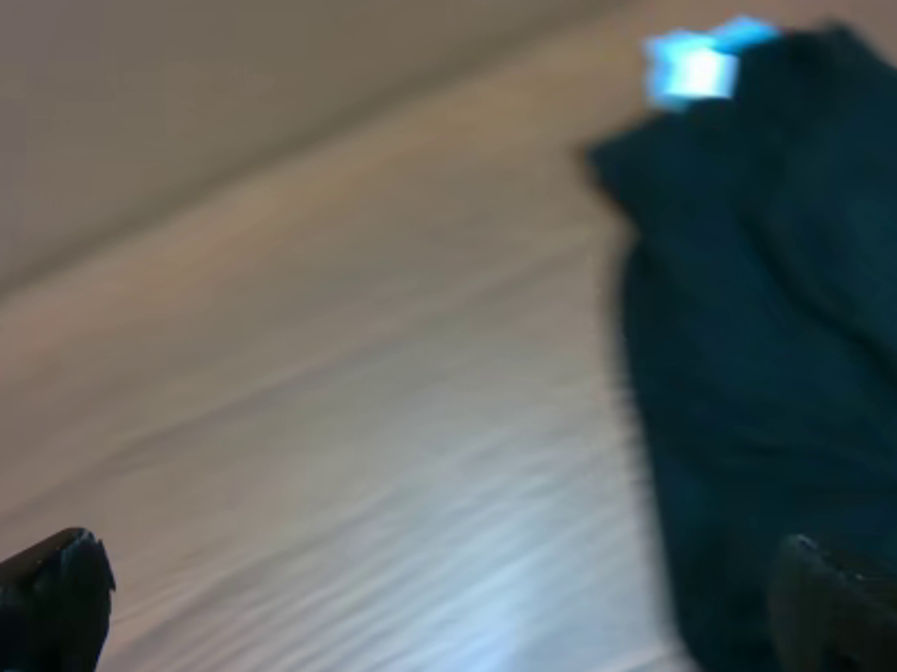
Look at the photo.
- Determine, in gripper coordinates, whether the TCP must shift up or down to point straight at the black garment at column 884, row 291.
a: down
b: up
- a
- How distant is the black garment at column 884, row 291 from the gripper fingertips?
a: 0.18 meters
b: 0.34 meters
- b
